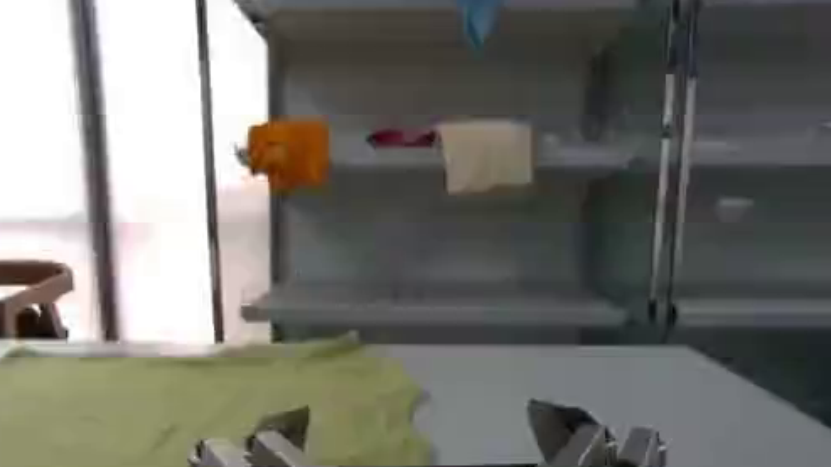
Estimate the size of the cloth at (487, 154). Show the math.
Real span ≈ 19.2 cm
Edge pixels: (444, 159), (531, 149)
Span in pixels = √((531 - 444)² + (159 - 149)²) = 88 px
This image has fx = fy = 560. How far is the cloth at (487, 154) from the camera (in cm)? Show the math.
Depth = focal length · real span / span in pixels = 560 · 19.2 / 88 = 122.2 cm
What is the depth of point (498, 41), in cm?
144.3
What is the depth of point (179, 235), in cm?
191.1
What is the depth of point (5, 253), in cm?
198.7
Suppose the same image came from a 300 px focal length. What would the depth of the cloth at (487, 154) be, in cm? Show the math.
Depth = focal length · real span / span in pixels = 300 · 19.2 / 88 = 65.5 cm
